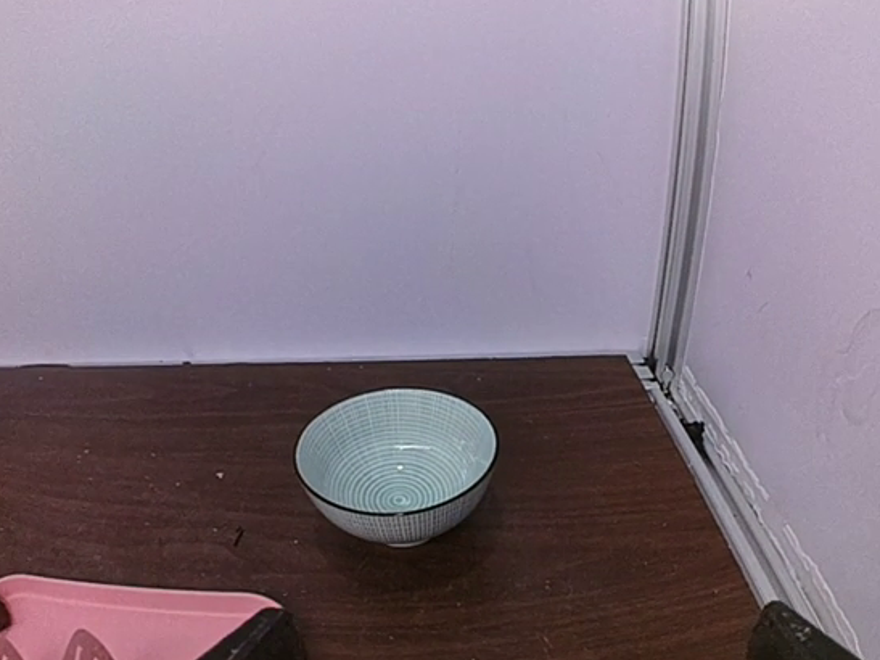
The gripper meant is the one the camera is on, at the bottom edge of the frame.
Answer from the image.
Euclidean distance to the pink tray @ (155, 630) from fingertips: 24 centimeters
